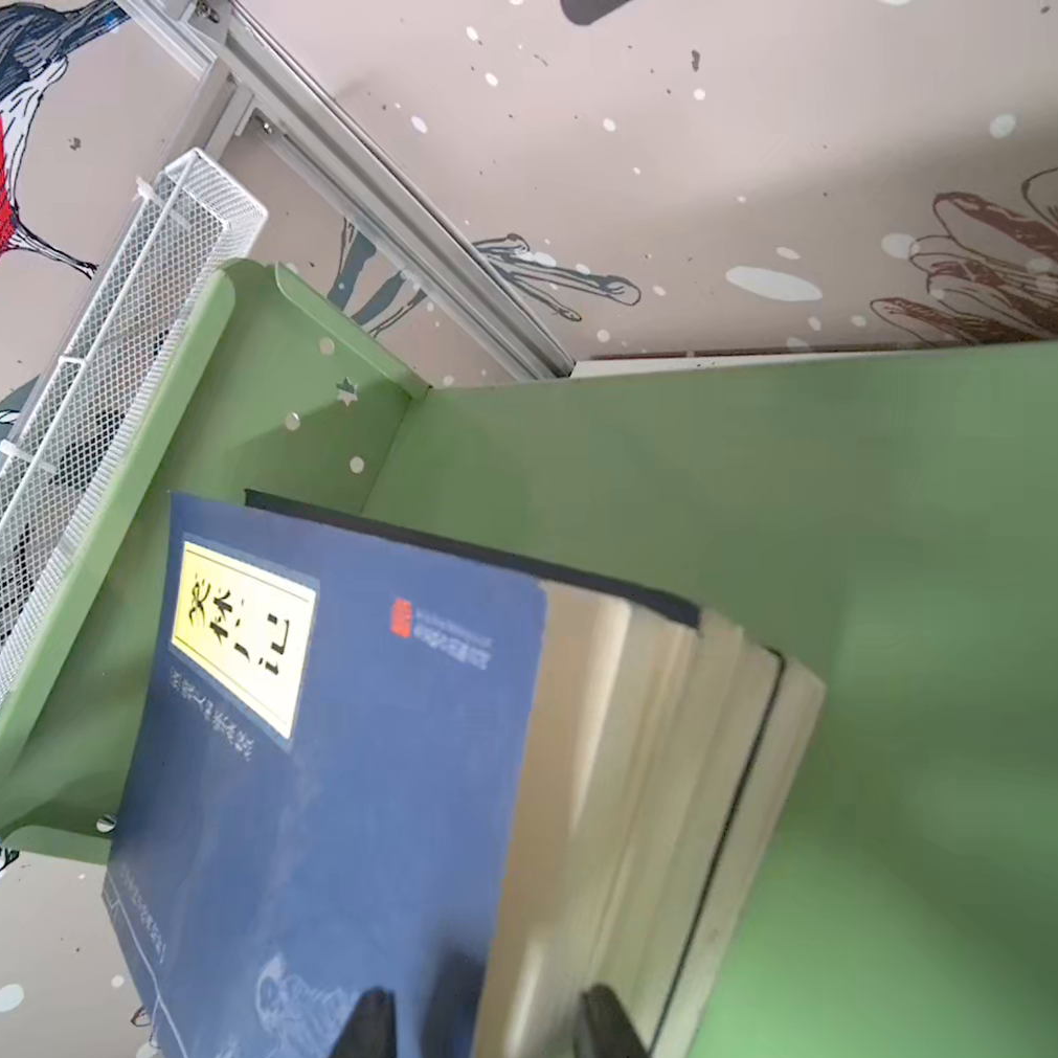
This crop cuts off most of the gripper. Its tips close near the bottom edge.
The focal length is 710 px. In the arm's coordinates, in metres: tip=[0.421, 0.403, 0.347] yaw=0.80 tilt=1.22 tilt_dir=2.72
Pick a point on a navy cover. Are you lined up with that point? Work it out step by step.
Navy cover: at (331, 762)
Spot straight below the gripper: (476, 1019)
Error right in the picture ≈ -0.027 m
Error up in the picture ≈ 0.039 m
Picture right, in the arm's axes = (cos(yaw), sin(yaw)) = (cos(0.80), sin(0.80)) = (0.697, 0.717)
Picture up, in the arm's axes = (-sin(yaw), cos(yaw)) = (-0.717, 0.697)
Move = error right × picture right + error up × picture up = -0.027 × (0.697, 0.717) + 0.039 × (-0.717, 0.697) = (-0.047, 0.008) m
Target = tip + move = (0.421, 0.403) + (-0.047, 0.008) = (0.374, 0.411) m
Distance to move = √((-0.047)² + 0.008²) = 0.048 m
Lined up (within 0.02 m)? 0.048 ≥ 0.02, so no
